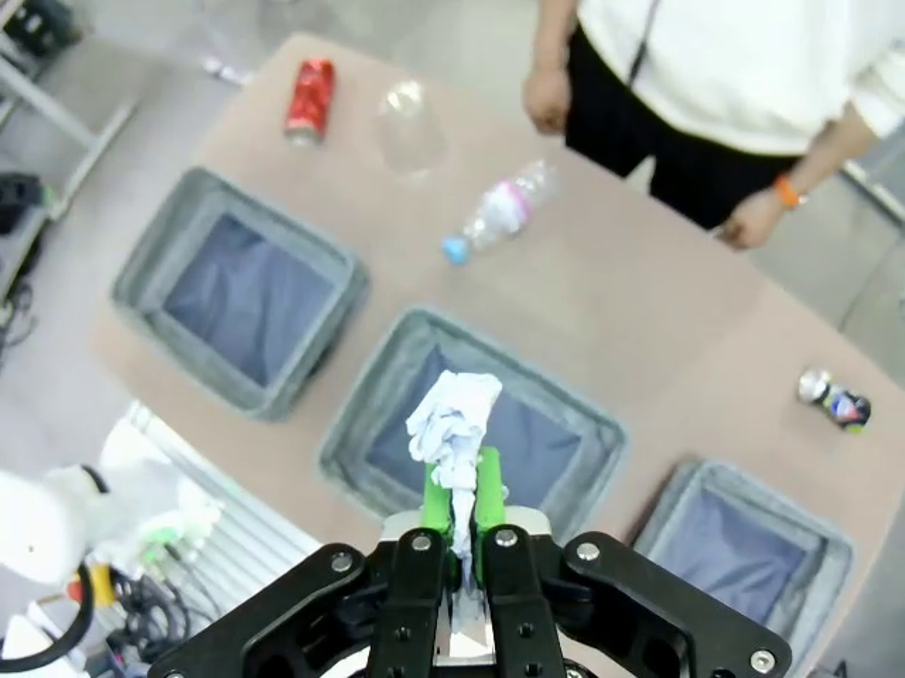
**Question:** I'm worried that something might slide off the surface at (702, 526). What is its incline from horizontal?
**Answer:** 1°

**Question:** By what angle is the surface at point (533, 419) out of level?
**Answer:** 3°

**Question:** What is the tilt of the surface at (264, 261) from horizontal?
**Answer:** 2°

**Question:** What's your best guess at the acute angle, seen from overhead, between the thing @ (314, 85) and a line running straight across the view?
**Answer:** 85°

